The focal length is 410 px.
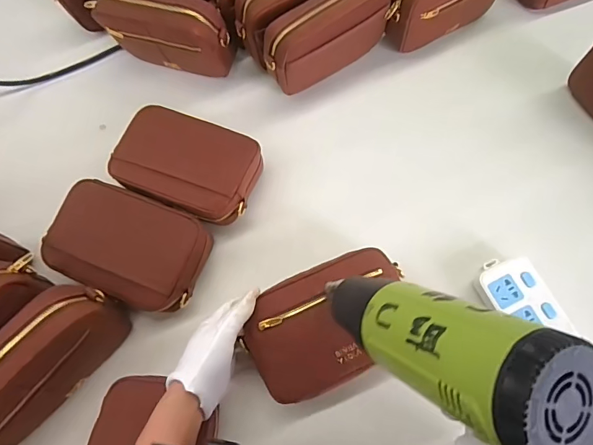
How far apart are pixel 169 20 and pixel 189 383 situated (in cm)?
46.6

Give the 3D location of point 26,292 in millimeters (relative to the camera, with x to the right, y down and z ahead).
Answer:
(-302, 78, 480)

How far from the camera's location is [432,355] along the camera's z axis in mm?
248

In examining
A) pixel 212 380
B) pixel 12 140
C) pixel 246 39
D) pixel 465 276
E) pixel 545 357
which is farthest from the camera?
pixel 12 140

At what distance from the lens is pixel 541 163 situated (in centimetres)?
57.3

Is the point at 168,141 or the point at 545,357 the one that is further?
the point at 168,141

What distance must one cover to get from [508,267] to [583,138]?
24.7cm

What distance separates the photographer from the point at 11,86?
25.88 inches

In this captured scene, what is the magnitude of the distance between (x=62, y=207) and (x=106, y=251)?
9.2cm

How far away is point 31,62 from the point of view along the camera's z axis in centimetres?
74.5

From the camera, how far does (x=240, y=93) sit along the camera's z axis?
652 millimetres

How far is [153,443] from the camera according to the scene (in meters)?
0.374

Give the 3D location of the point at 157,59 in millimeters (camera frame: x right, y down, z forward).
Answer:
(-216, -257, 640)

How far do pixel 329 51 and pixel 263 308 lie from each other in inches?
14.53

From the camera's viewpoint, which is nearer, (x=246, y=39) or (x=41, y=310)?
(x=41, y=310)

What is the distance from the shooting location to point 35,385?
0.446m

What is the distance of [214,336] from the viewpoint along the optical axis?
16.60 inches

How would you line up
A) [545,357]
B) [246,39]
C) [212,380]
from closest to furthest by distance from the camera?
[545,357], [212,380], [246,39]

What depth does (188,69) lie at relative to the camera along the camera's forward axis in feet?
2.149

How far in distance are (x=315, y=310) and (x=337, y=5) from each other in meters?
0.390

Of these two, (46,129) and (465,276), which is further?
(46,129)

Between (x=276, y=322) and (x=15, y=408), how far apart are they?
27.8cm

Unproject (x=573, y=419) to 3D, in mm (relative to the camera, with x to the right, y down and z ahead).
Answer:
(141, 100, 202)
